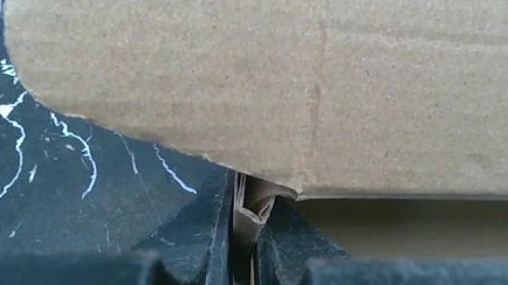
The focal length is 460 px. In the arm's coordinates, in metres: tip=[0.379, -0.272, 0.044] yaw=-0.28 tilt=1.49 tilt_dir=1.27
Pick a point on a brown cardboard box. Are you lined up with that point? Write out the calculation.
Brown cardboard box: pixel (365, 18)
Spot straight below the gripper: (243, 179)
Error right in the picture ≈ 0.005 m
Error up in the picture ≈ -0.013 m (measured in the arm's xy plane; from this camera angle, the point appears above the landing spot)
Picture right, in the arm's axes = (cos(yaw), sin(yaw)) = (cos(-0.28), sin(-0.28)) = (0.961, -0.276)
Picture up, in the arm's axes = (-sin(yaw), cos(yaw)) = (0.276, 0.961)
Move = error right * picture right + error up * picture up = 0.005 * (0.961, -0.276) + (-0.013) * (0.276, 0.961) = (0.001, -0.014) m
Goal = tip + move = (0.379, -0.272) + (0.001, -0.014) = (0.380, -0.286) m
Length of the move = sqrt(0.001^2 + (-0.014)^2) = 0.014 m
Lined up (within 0.02 m)? 0.014 < 0.02, so yes
